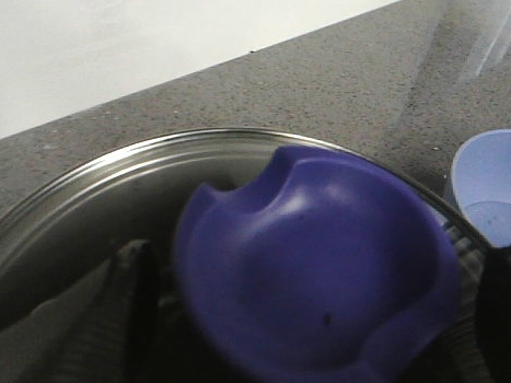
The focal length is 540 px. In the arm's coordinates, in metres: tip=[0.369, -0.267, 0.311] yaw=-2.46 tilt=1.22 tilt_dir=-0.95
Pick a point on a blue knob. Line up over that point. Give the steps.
Blue knob: pixel (317, 271)
Going straight down, the gripper lands at: (321, 284)
Offset right in the picture: about -0.001 m
Offset up in the picture: about 0.003 m
Picture right, in the arm's axes = (cos(yaw), sin(yaw)) = (cos(-2.46), sin(-2.46)) = (-0.777, -0.630)
Picture up, in the arm's axes = (-sin(yaw), cos(yaw)) = (0.630, -0.777)
Move = offset right * picture right + offset up * picture up = -0.001 * (-0.777, -0.630) + 0.003 * (0.630, -0.777) = (0.003, -0.002) m
New position = tip + move = (0.369, -0.267) + (0.003, -0.002) = (0.372, -0.269) m
Distance to move = sqrt(0.003^2 + (-0.002)^2) = 0.004 m
Lined up already (within 0.02 m)? 0.004 < 0.02, so yes
